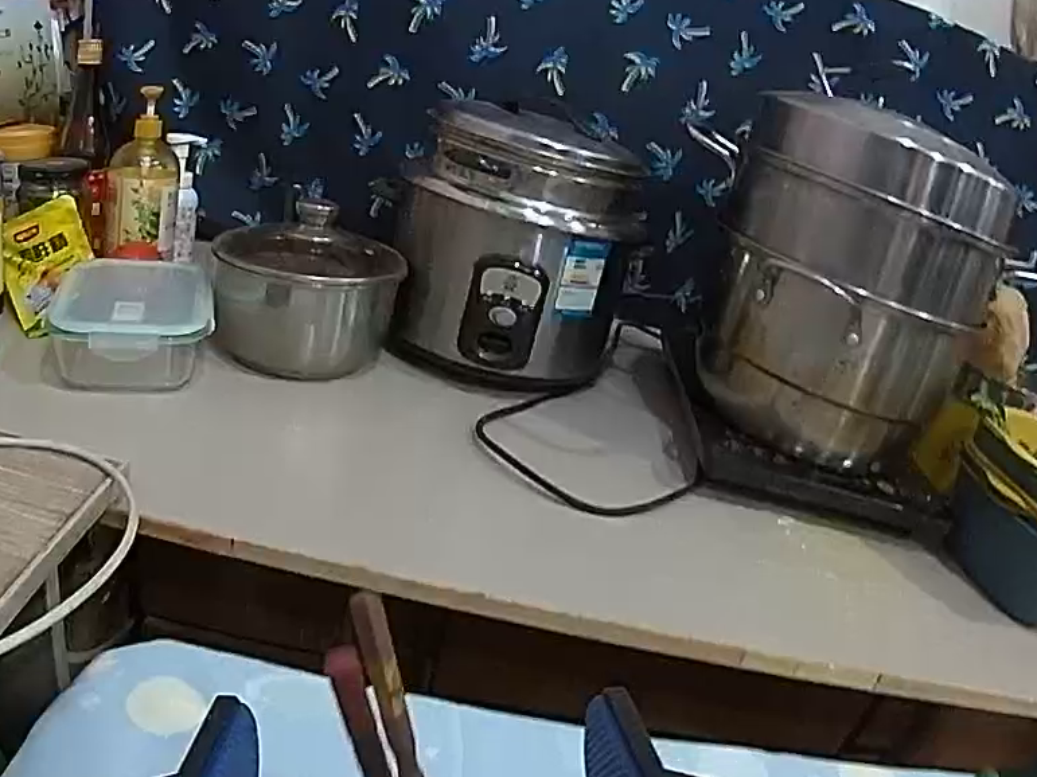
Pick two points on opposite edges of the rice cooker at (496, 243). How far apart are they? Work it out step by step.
Real size ≈ 22.9 cm
Opposite edges: (399, 213), (621, 281)
Apparent size = √((621 − 399)² + (281 − 213)²) = 232 px
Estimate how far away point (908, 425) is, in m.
0.680
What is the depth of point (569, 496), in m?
0.659
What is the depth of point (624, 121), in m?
0.909
